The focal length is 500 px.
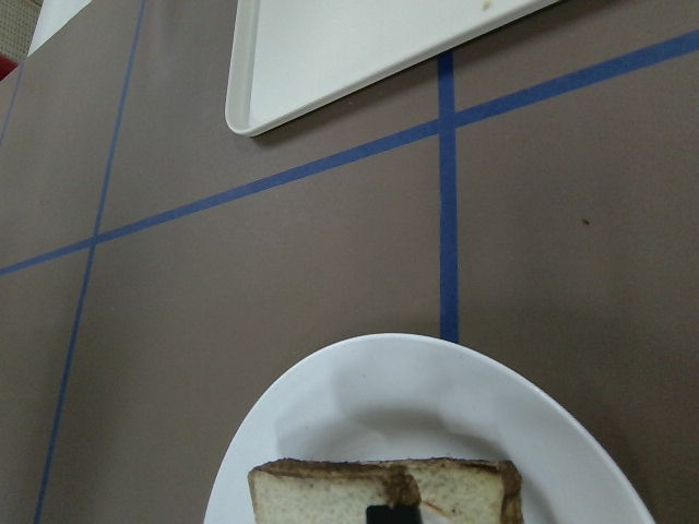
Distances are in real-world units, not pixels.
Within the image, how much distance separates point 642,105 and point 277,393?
22.3 cm

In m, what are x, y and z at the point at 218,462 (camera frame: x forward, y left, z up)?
(0.330, 0.086, -0.132)

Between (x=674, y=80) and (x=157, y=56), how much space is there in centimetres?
50.1

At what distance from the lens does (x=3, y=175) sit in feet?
2.536

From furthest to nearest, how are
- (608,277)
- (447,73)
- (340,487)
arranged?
1. (447,73)
2. (608,277)
3. (340,487)

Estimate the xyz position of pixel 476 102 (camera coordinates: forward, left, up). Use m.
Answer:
(0.281, -0.070, 0.088)

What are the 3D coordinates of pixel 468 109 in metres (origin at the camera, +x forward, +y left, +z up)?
(0.284, -0.066, 0.085)

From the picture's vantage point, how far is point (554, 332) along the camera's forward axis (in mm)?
224

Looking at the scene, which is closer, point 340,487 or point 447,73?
point 340,487

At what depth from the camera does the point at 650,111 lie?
0.224m

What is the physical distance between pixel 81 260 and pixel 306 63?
32.6 cm

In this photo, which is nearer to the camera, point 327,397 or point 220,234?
point 327,397

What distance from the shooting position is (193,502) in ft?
1.095

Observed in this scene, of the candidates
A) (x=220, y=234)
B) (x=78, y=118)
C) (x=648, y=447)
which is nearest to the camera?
(x=648, y=447)

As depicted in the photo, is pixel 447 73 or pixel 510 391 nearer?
pixel 510 391

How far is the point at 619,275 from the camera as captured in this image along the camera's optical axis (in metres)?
0.214

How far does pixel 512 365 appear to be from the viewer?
232 millimetres

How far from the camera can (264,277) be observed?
0.350 meters

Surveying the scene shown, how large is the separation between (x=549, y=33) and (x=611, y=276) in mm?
136

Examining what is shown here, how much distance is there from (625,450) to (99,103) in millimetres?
645

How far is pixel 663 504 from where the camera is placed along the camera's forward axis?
0.604ft

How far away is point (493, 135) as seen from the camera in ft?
0.884

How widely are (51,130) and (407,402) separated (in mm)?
680
